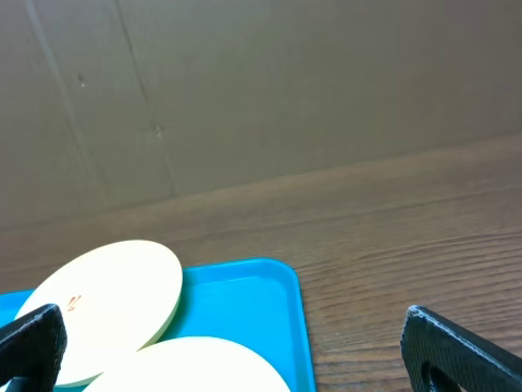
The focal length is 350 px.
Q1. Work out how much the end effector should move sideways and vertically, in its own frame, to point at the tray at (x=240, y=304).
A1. right: 0.008 m, down: 0.180 m

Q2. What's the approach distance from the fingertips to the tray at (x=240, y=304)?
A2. 0.209 m

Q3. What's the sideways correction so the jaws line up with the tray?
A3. right: 0.008 m

